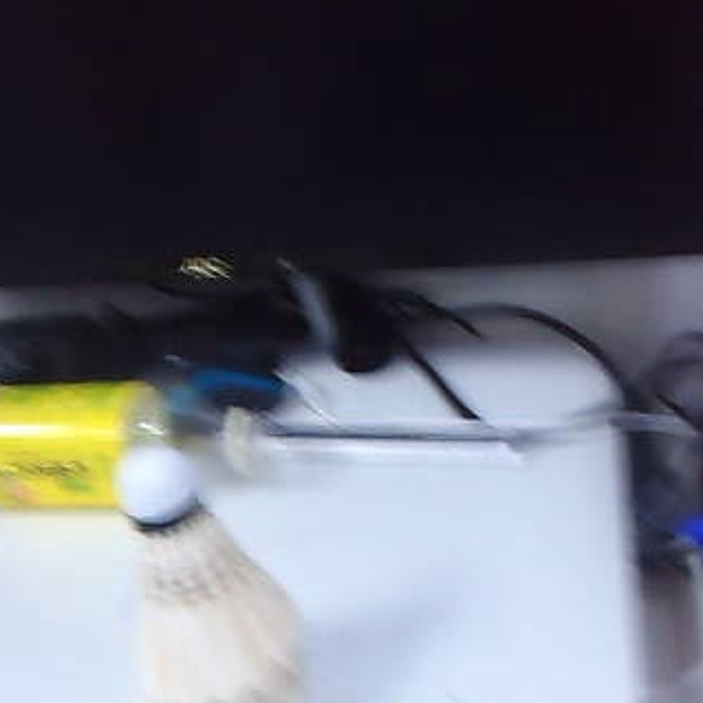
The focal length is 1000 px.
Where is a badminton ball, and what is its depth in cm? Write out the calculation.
Position in the image: (221, 626)
Edges: (142, 607), (285, 593)
Size in pixels = sqrt((285 - 142)^2 + (607 - 593)^2) = 144 px
Actual size ≈ 5.3 cm
Distance = focal length * actual size / size in pixels = 1000 * 5.3 / 144 = 36.8 cm
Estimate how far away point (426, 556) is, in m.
0.450
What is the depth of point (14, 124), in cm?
56.0
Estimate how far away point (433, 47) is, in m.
0.483
